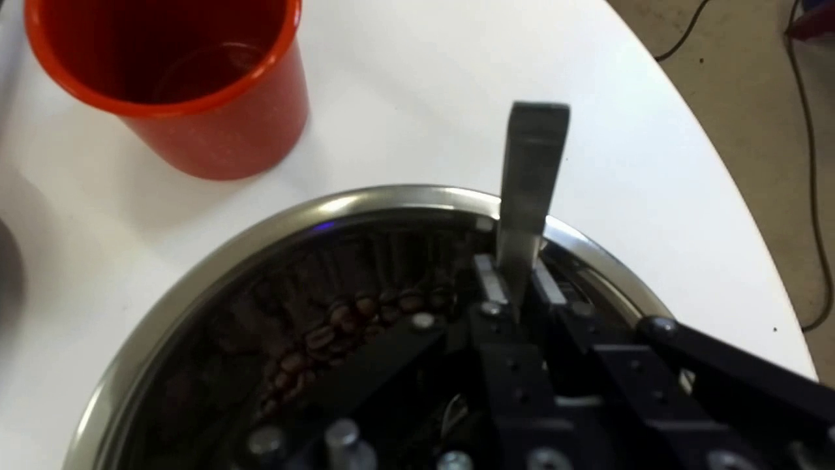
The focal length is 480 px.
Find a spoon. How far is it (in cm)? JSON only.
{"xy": [533, 156], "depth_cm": 12.8}
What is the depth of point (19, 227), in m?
0.225
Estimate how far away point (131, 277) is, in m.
0.223
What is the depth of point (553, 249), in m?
0.181
